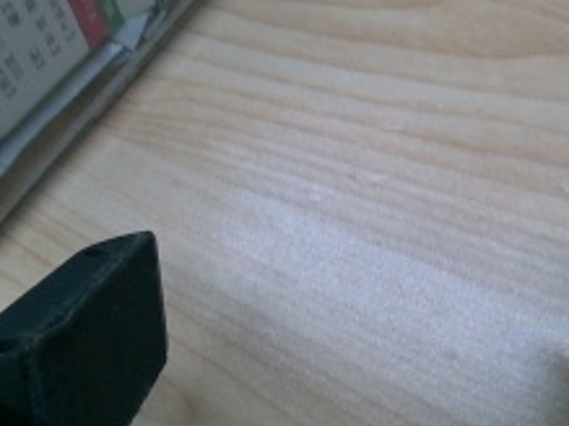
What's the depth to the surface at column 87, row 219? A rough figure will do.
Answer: About 129 mm.
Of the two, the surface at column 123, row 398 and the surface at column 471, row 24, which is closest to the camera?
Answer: The surface at column 123, row 398.
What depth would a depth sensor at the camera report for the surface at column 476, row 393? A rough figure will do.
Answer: About 102 mm.
